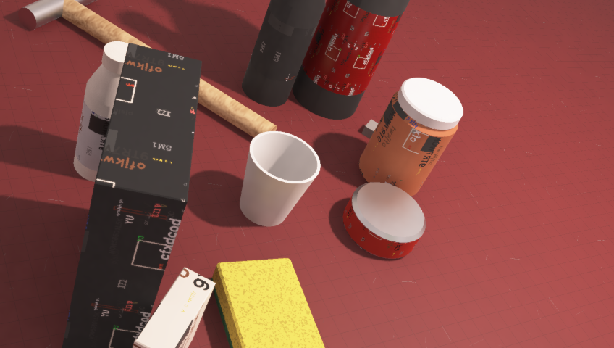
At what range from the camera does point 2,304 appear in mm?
565

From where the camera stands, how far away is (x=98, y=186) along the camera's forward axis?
431 mm

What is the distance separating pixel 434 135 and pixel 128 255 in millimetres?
389

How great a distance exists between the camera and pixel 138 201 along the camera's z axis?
441mm

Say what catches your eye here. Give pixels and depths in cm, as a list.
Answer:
- can (384, 220): 73.4 cm
- cup (268, 190): 67.7 cm

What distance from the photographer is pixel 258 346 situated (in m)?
0.584

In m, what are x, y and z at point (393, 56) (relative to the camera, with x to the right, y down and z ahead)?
(0.129, -0.175, 1.056)

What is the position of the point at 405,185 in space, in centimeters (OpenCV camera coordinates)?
(11.1, 1.4, 80.2)

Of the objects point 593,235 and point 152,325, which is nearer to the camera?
point 152,325

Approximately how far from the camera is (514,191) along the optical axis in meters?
0.913

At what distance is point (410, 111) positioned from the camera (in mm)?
748

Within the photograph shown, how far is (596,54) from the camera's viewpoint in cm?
131.5

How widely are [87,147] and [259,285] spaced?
0.206 metres

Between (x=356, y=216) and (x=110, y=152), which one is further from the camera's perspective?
(x=356, y=216)

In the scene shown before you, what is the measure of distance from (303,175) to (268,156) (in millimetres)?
41

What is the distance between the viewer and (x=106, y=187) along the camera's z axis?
432 millimetres

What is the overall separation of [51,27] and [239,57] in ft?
0.755

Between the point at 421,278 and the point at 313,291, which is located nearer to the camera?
the point at 313,291
